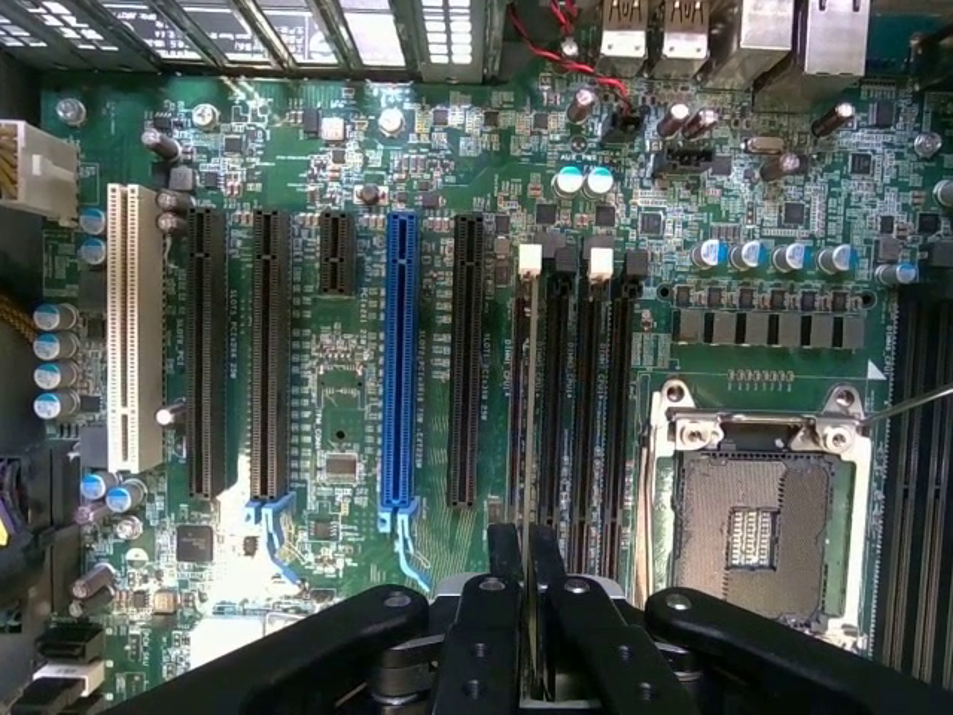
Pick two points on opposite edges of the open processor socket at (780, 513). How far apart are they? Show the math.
Real size ~ 7.7 cm
Endpoints: (636, 507), (867, 517)
Apparent size = sqrt((867 - 636)**2 + (517 - 507)**2) = 231 px
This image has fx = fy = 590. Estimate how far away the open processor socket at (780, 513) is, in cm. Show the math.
Distance = focal length * real size / apparent size = 590 * 7.7 / 231 = 19.7 cm
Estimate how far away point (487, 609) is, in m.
0.100
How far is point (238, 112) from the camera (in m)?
0.183
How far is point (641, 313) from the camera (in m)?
0.188
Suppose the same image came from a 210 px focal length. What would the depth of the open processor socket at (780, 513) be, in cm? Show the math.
Distance = focal length * real size / apparent size = 210 * 7.7 / 231 = 7.0 cm
